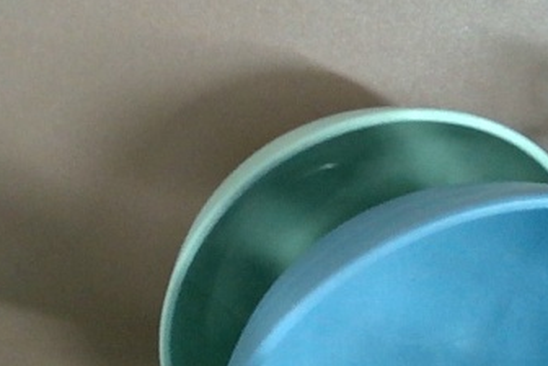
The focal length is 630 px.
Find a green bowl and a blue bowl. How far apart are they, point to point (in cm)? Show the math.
Green bowl: at (344, 164), depth ≈ 21.0 cm
Blue bowl: at (519, 361), depth ≈ 19.3 cm
Gap in the image plane ≈ 8.0 cm
Depth gap = 21.0 − 19.3 = 1.7 cm
Distance = √(gap in the image plane² + depth gap²) = √(8.0² + 1.7²) = 8.2 cm
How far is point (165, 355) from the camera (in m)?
0.195
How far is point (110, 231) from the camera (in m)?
0.214
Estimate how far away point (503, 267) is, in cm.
18.0
